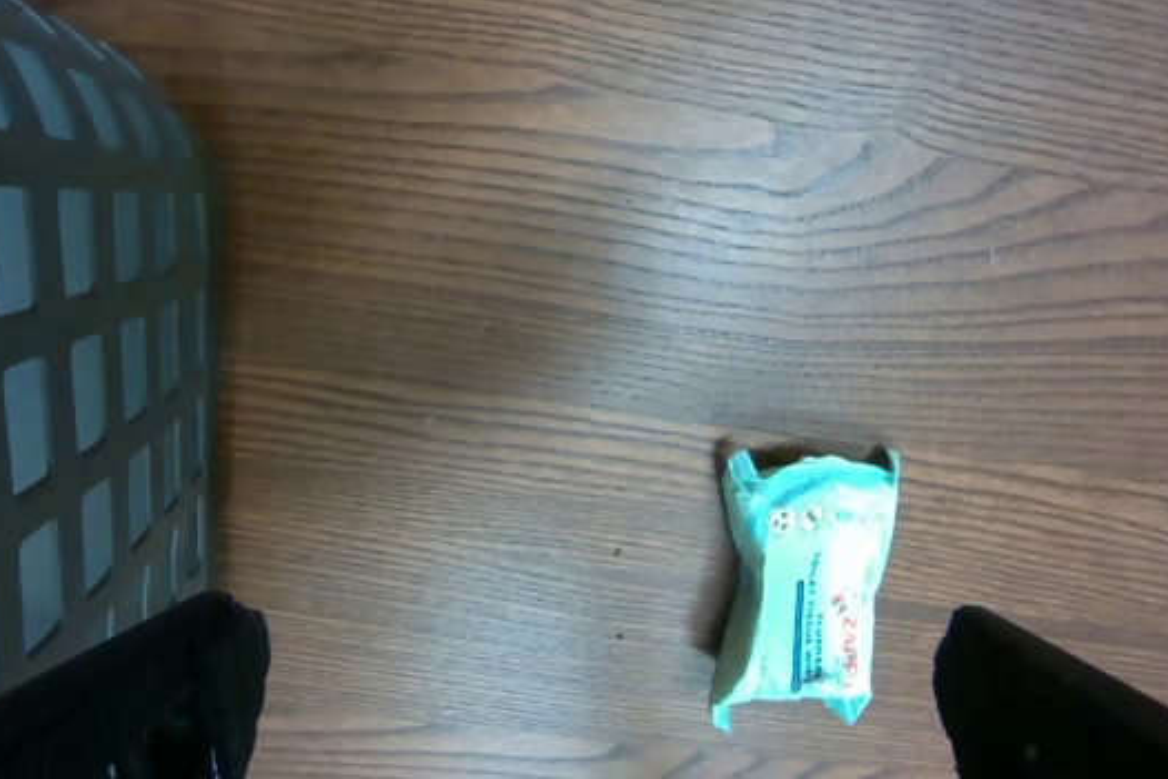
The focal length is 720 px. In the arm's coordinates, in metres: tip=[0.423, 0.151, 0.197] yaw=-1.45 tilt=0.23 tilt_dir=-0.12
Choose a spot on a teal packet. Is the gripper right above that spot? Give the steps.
Teal packet: at (809, 509)
Going straight down, the gripper lands at: (564, 350)
Gap right in the image ≈ 0.096 m
Gap up in the image ≈ -0.060 m
Image right, in the arm's axes = (cos(yaw), sin(yaw)) = (cos(-1.45), sin(-1.45)) = (0.121, -0.993)
Image up, in the arm's axes = (-sin(yaw), cos(yaw)) = (0.993, 0.121)
Move = gap right × image right + gap up × image up = 0.096 × (0.121, -0.993) + (-0.060) × (0.993, 0.121) = (-0.048, -0.103) m
New position = tip + move = (0.423, 0.151) + (-0.048, -0.103) = (0.375, 0.048) m
Length of the move = √((-0.048)² + (-0.103)²) = 0.114 m
Lined up (within 0.02 m)? 0.114 ≥ 0.02, so no
